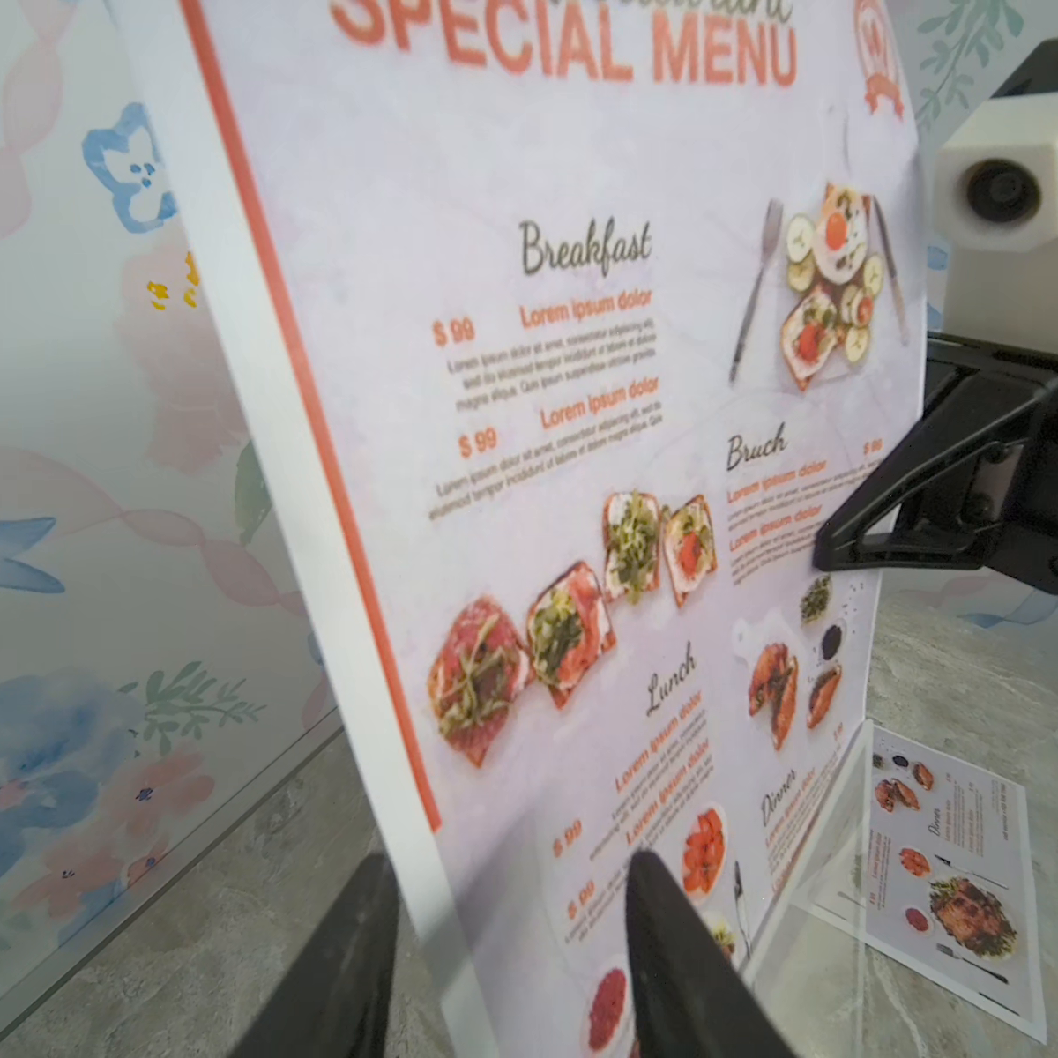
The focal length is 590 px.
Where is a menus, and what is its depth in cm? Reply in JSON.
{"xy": [950, 875], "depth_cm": 48.9}
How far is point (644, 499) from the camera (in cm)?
13.3
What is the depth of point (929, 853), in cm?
50.4
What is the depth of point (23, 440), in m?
0.340
